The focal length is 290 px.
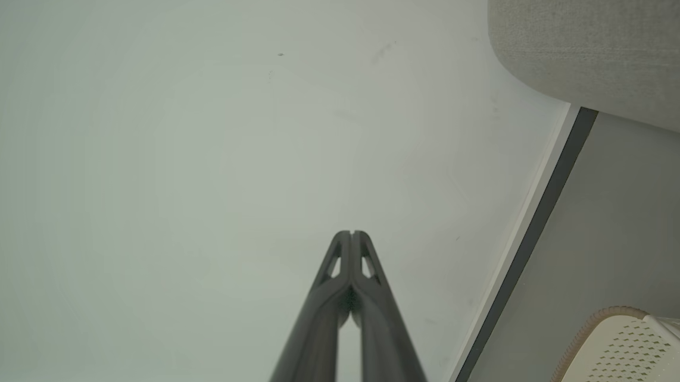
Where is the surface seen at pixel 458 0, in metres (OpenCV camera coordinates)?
(0.185, -0.300, 0.474)

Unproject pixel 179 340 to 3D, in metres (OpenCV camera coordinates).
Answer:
(-0.449, 0.415, 0.773)

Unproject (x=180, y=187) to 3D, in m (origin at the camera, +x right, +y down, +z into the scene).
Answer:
(-0.322, -0.005, 0.594)

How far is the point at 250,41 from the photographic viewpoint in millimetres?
495

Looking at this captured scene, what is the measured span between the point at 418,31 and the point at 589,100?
30.3 cm

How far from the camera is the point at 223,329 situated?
2.488 ft

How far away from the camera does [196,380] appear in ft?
2.77

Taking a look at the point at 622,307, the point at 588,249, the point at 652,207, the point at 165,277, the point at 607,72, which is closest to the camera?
the point at 607,72

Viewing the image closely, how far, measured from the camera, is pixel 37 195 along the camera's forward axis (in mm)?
583

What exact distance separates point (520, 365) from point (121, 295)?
100.3 centimetres

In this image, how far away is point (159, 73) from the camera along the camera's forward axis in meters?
0.51

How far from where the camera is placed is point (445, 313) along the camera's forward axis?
74.7 cm

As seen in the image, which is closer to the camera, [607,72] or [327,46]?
[607,72]

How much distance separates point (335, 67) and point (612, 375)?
64.5 centimetres

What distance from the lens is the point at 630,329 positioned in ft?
1.09

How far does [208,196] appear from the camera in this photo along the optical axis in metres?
0.60

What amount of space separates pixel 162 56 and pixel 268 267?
0.45m

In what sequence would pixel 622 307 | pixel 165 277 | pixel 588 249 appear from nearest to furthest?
pixel 622 307 < pixel 588 249 < pixel 165 277

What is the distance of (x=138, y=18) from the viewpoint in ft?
1.57

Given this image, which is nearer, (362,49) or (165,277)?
(362,49)

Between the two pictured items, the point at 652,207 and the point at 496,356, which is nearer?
the point at 652,207

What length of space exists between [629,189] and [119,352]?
1.25 m

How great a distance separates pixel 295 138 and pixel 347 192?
0.15 metres
